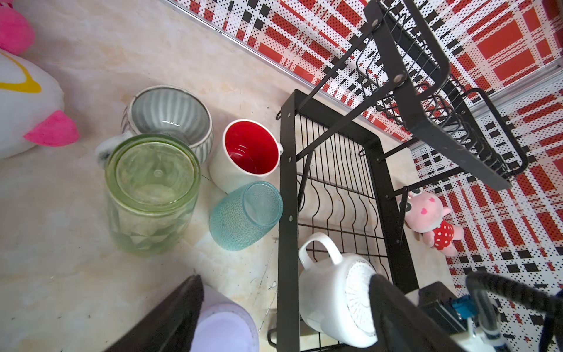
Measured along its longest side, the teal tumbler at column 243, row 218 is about 11 centimetres.
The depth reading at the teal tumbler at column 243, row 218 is 22 centimetres.
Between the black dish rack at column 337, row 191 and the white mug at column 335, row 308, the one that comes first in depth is the white mug.
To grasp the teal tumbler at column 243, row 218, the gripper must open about 6 centimetres.
